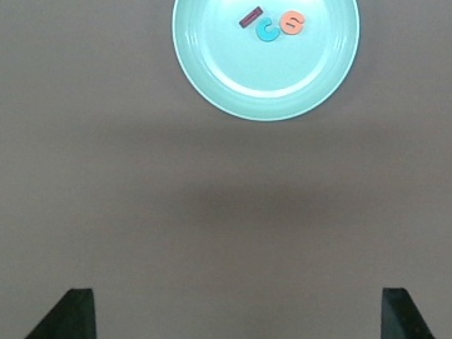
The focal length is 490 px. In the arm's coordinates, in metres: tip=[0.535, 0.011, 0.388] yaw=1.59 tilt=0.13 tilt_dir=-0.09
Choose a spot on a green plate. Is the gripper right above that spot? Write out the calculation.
Green plate: at (257, 79)
Spot straight below the gripper: (266, 97)
Error right in the image ≈ -0.010 m
Error up in the image ≈ 0.019 m
Image right, in the arm's axes = (cos(yaw), sin(yaw)) = (cos(1.59), sin(1.59)) = (-0.019, 1.000)
Image up, in the arm's axes = (-sin(yaw), cos(yaw)) = (-1.000, -0.019)
Move = error right × image right + error up × image up = -0.010 × (-0.019, 1.000) + 0.019 × (-1.000, -0.019) = (-0.019, -0.010) m
Goal = tip + move = (0.535, 0.011) + (-0.019, -0.010) = (0.516, 0.001) m
Length of the move = √((-0.019)² + (-0.010)²) = 0.021 m
Lined up (within 0.02 m)? 0.021 ≥ 0.02, so no
